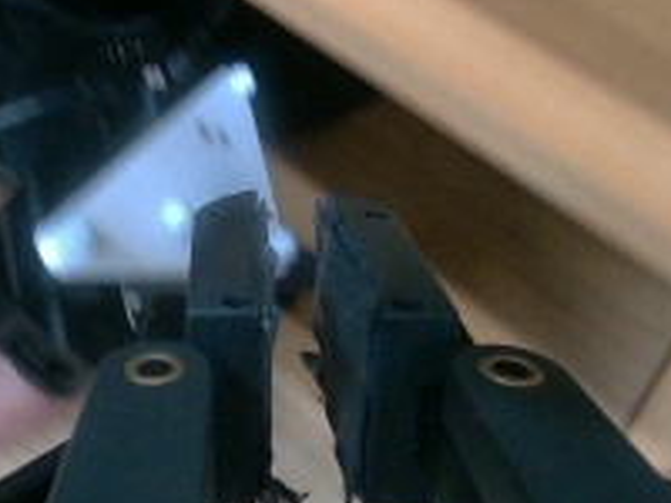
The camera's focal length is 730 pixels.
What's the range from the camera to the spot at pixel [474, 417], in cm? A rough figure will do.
7 centimetres
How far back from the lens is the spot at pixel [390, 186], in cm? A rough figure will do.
35 centimetres
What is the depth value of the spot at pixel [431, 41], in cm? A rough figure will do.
14 centimetres
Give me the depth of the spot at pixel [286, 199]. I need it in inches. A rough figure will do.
13 inches
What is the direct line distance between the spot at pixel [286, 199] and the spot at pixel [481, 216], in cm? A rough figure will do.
9 centimetres
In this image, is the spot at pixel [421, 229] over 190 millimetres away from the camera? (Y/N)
Y
